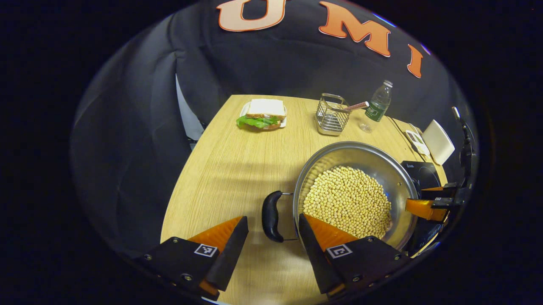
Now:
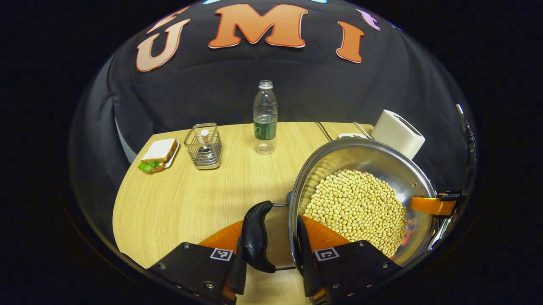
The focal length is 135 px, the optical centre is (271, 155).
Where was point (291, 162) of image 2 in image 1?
[386, 144]
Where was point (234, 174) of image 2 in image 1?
hidden
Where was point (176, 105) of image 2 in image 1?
[267, 72]
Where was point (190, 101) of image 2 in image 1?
[285, 71]
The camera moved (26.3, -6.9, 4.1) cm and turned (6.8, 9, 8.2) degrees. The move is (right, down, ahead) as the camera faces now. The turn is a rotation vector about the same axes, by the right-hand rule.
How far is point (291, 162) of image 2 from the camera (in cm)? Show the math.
Same point in image 1: (386, 144)
Lens distortion: too large to triangulate
Estimated depth ~ 34.5 cm
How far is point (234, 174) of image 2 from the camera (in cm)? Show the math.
Same point in image 1: hidden, so can't triangulate
Estimated depth ~ 31.1 cm
